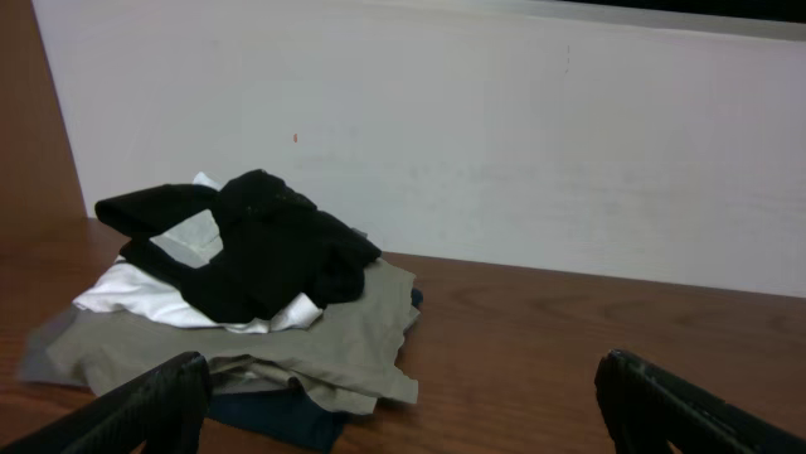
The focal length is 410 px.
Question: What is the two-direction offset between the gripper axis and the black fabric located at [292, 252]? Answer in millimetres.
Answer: Shift 101 mm to the left and 109 mm down.

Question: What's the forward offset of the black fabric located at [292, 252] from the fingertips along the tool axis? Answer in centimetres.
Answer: About 24.7 cm.

